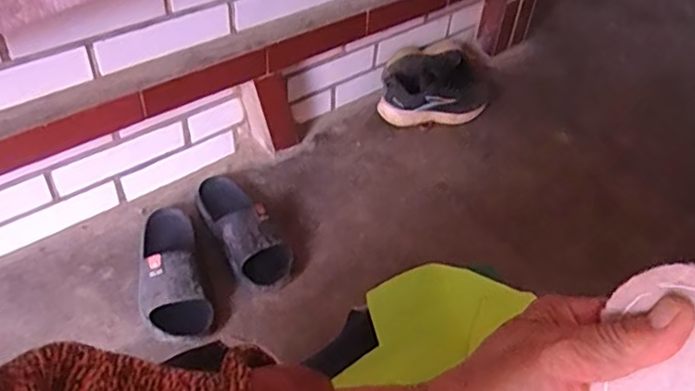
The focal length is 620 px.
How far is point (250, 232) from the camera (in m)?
1.036
